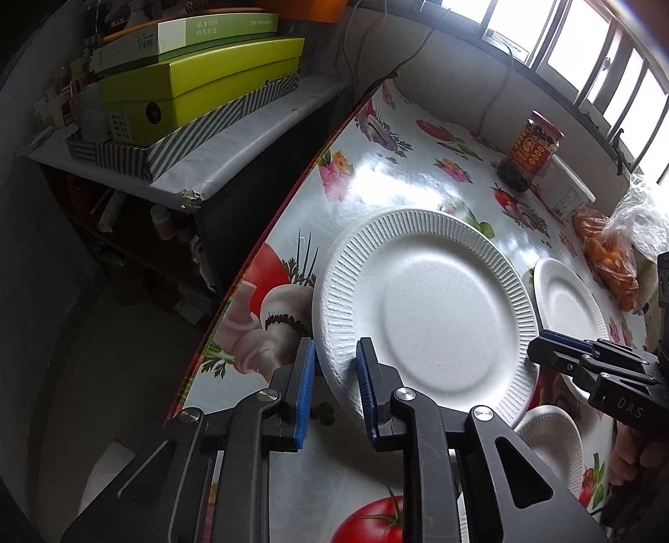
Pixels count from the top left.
> depth of the spot at pixel 260,432
Options: 0.032 meters | 0.064 meters
0.064 meters
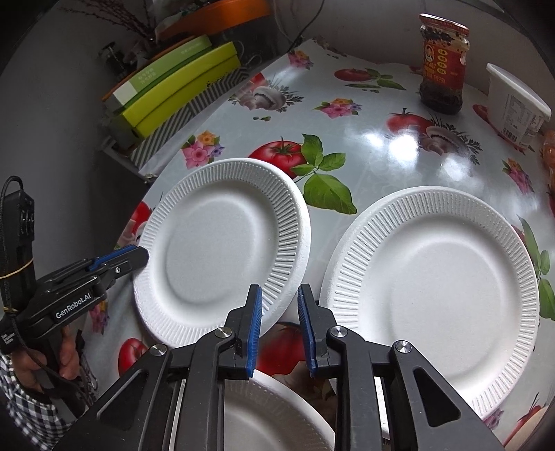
> depth of the spot at pixel 392,103
Options: 0.331 meters | 0.208 meters | 0.526 meters
0.208 meters
